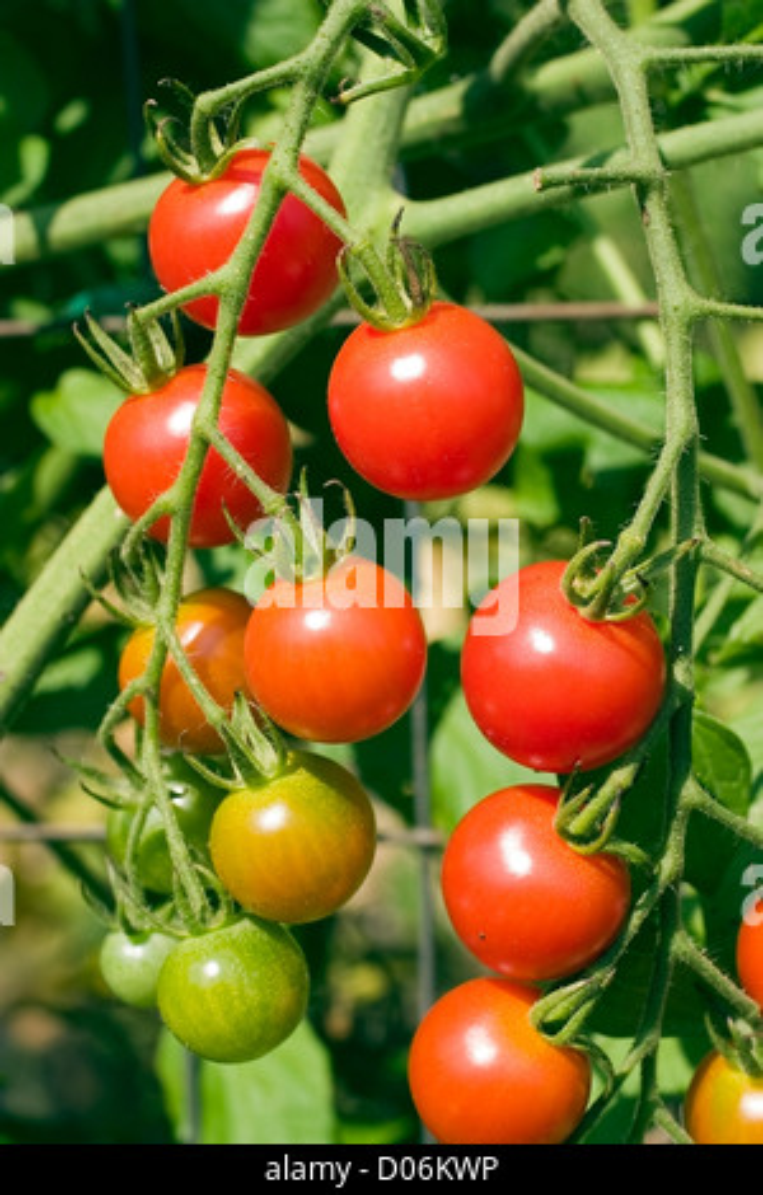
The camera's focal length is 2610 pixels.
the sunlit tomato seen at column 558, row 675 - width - 0.030 m
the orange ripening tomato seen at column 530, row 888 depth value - 0.383 m
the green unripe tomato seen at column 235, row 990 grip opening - 0.023 m
